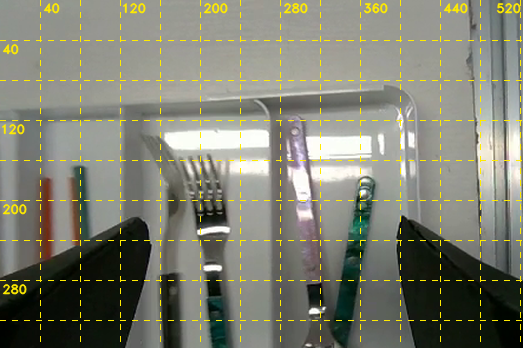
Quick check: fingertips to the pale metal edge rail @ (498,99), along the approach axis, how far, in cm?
About 17.5 cm
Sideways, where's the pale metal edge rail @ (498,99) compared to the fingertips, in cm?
15.6 cm right
